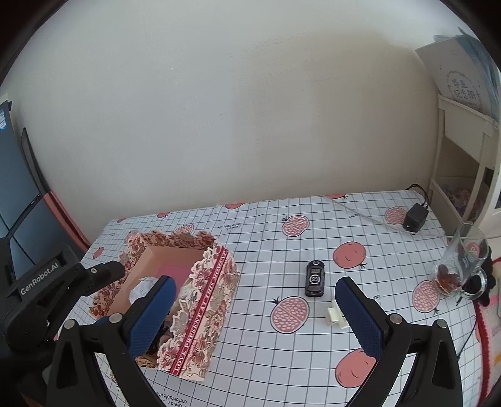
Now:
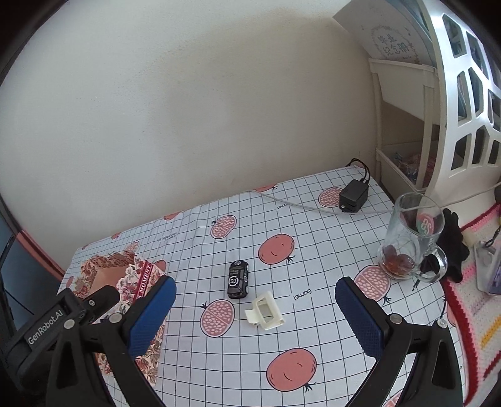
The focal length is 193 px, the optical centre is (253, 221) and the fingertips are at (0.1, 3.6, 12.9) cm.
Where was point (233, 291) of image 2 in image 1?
[314, 289]
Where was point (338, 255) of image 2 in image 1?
[402, 268]
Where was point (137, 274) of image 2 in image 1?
[214, 260]
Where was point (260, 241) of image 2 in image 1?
[334, 245]
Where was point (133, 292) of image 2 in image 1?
[207, 279]
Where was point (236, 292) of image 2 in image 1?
[316, 290]
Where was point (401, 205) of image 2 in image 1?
[460, 233]
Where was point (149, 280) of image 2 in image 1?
[222, 268]
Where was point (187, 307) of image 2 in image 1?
[255, 300]
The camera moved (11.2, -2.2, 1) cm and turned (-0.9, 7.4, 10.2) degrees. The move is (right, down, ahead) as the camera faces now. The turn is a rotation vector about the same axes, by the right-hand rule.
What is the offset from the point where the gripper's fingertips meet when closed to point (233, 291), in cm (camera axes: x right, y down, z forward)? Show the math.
In image 1: (314, 289)
Lens distortion: too large to triangulate
Estimated depth ≈ 29.9 cm
Right of the camera ≈ -3.3 cm
Down from the camera ≈ 11.6 cm
From the fingertips = (right, down, depth) - fingertips = (-3.3, 11.6, 29.9) - (0.1, 3.6, 12.9) = (-3.4, 8.0, 17.0) cm
If I closed now, would that point be between the fingertips? no
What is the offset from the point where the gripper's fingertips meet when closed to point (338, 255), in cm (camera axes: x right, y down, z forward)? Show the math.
In image 1: (402, 268)
Lens distortion: too large to triangulate
Estimated depth ≈ 30.9 cm
Right of the camera ≈ 14.8 cm
Down from the camera ≈ 6.0 cm
From the fingertips = (right, down, depth) - fingertips = (14.8, 6.0, 30.9) - (0.1, 3.6, 12.9) = (14.7, 2.4, 18.0) cm
If I closed now, would that point be between the fingertips? no
